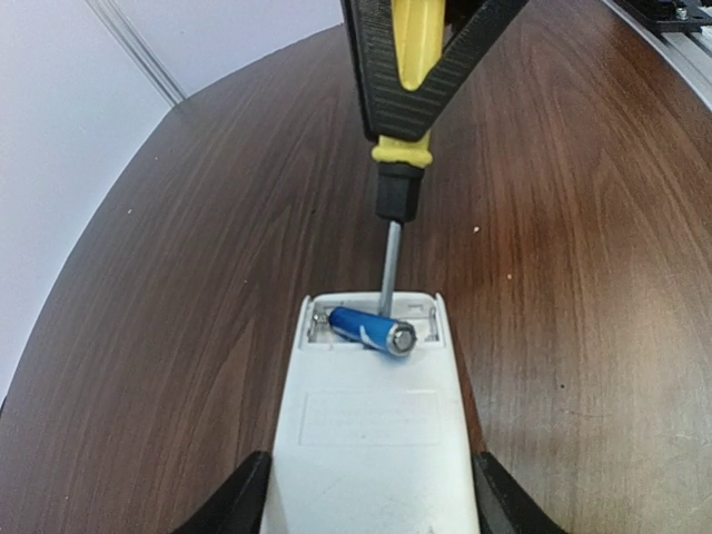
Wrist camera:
Operator: distance camera the spot at pixel (307, 40)
Robot: 19.0 inches.
Operator: What's the distance between the spot at pixel (379, 237) and the spot at pixel (307, 40)?
Robot: 18.0 inches.
Operator: What's the depth to the spot at pixel (463, 156)?
Robot: 7.7 inches.
Operator: What is the distance between the camera and the spot at pixel (597, 475)?
Robot: 3.6 inches.
Operator: Along the viewing direction, how far away is the spot at pixel (474, 58)?
Robot: 3.8 inches.
Operator: camera to the spot at pixel (78, 476) distance pls
Robot: 7.2 inches.
Operator: How far do you reckon the spot at pixel (474, 58) is from the spot at pixel (78, 476)?
Robot: 12.6 inches.
